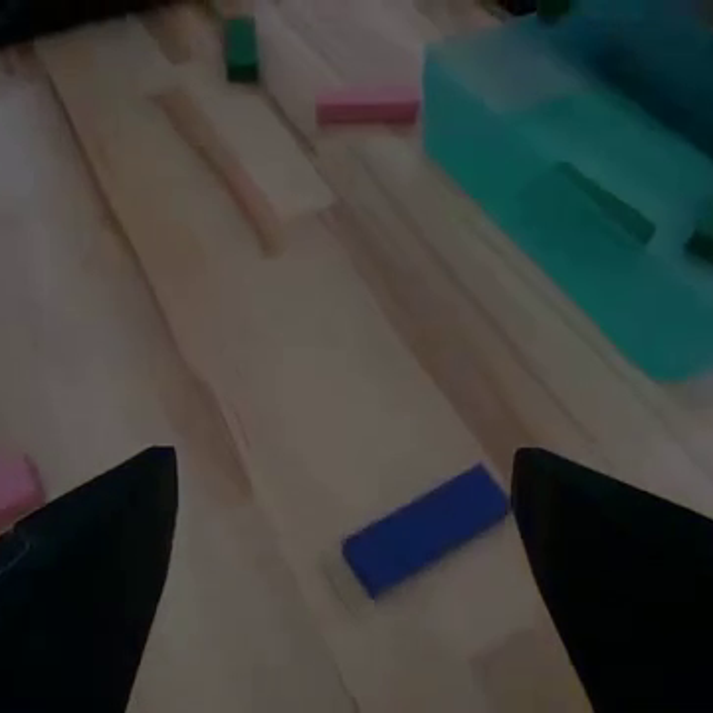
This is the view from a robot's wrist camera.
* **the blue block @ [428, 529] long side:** 3.0 inches
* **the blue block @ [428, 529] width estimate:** 1.0 inches
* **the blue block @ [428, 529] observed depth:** 11.1 inches
